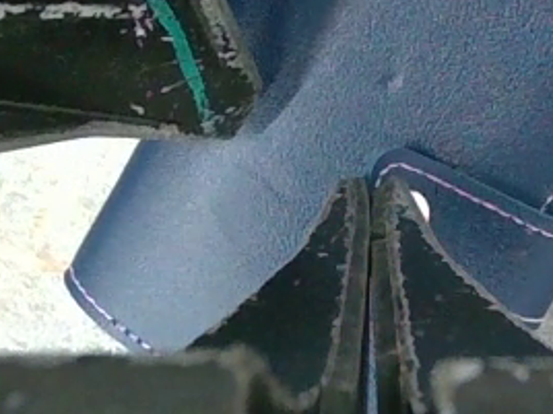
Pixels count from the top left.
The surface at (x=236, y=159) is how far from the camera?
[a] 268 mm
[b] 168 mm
[b] 168 mm
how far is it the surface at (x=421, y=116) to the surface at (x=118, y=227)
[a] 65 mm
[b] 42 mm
[a] 65 mm
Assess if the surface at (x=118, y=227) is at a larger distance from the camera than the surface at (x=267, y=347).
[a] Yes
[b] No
[a] Yes
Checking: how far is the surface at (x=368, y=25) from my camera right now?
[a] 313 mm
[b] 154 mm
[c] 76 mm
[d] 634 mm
[b] 154 mm
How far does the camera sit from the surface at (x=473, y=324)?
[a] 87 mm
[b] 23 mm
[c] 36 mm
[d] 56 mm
[a] 87 mm
